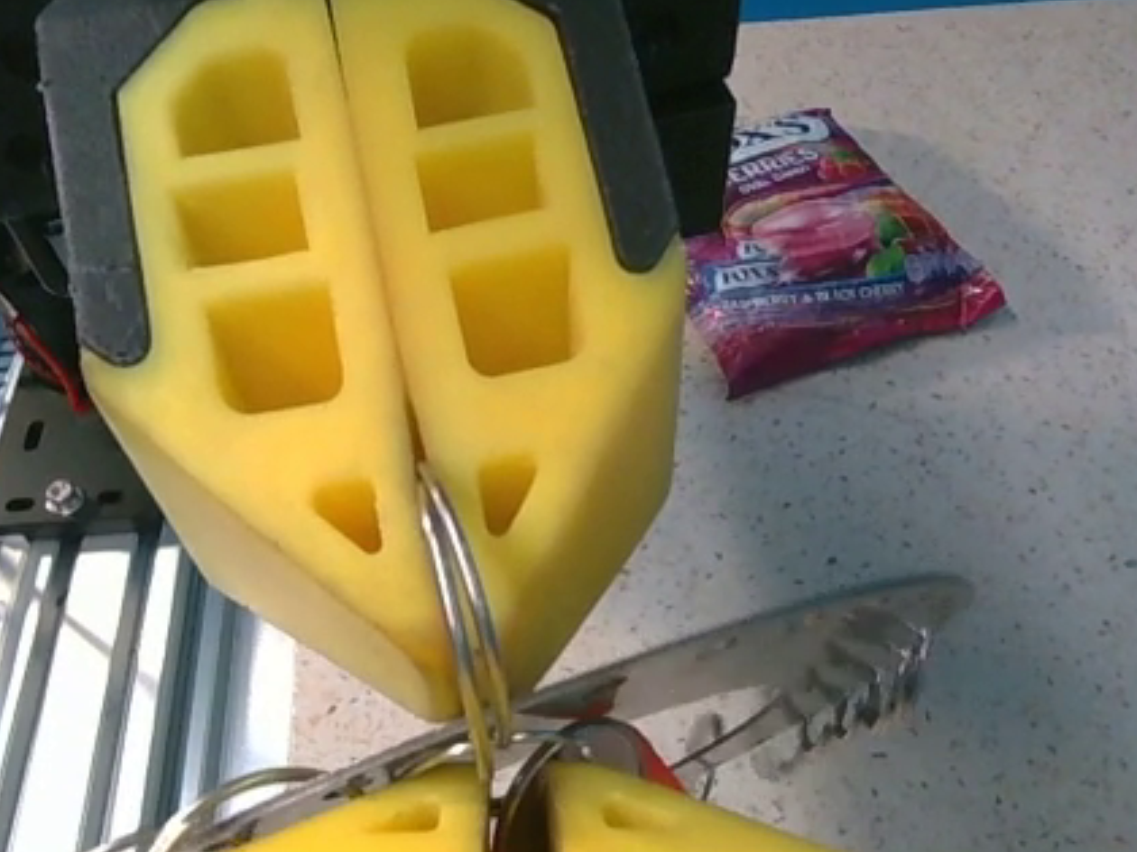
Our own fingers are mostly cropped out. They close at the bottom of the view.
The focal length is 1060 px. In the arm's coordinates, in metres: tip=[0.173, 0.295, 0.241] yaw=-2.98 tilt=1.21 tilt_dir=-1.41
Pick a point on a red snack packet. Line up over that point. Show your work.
Red snack packet: pixel (829, 269)
Spot straight below the gripper: (520, 815)
Error right in the image ≈ 0.128 m
Error up in the image ≈ 0.306 m
Image right, in the arm's axes = (cos(yaw), sin(yaw)) = (cos(-2.98), sin(-2.98)) = (-0.987, -0.161)
Image up, in the arm's axes = (-sin(yaw), cos(yaw)) = (0.161, -0.987)
Move = error right * image right + error up * image up = 0.128 * (-0.987, -0.161) + 0.306 * (0.161, -0.987) = (-0.077, -0.323) m
New position = tip + move = (0.173, 0.295) + (-0.077, -0.323) = (0.096, -0.028) m
Distance to move = sqrt((-0.077)^2 + (-0.323)^2) = 0.332 m
Lined up before the move (within 0.02 m)? 0.332 >= 0.02, so no
